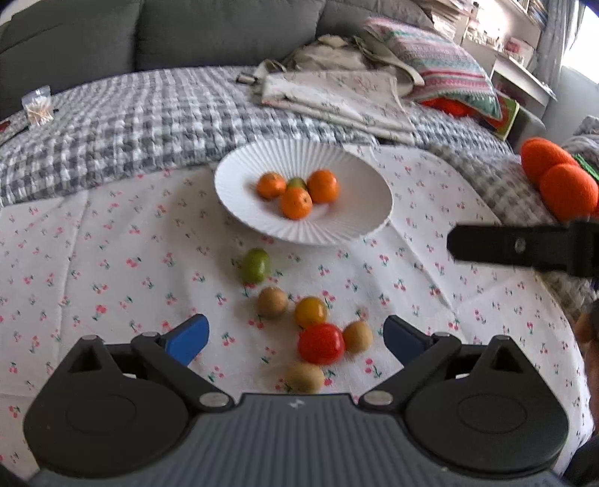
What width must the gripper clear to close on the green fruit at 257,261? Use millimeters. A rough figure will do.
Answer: 27 millimeters
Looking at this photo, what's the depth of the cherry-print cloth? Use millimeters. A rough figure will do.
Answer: 258 millimeters
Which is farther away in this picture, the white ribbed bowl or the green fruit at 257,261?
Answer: the white ribbed bowl
